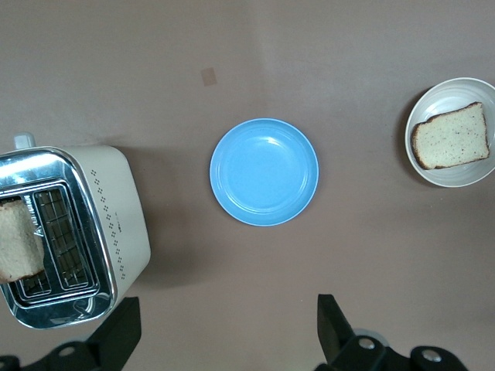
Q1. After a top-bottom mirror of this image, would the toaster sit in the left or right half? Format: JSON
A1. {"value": "left"}

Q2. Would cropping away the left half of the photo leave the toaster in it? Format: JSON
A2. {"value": "no"}

